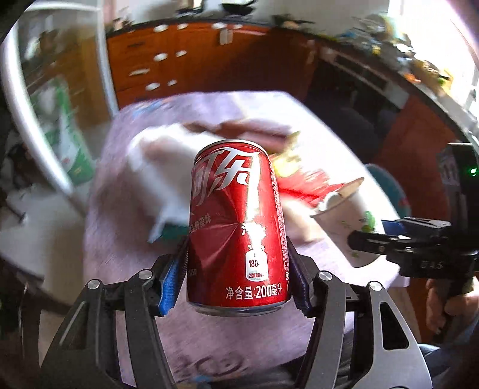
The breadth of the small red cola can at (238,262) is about 5.2cm.
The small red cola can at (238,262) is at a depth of 8.0cm.
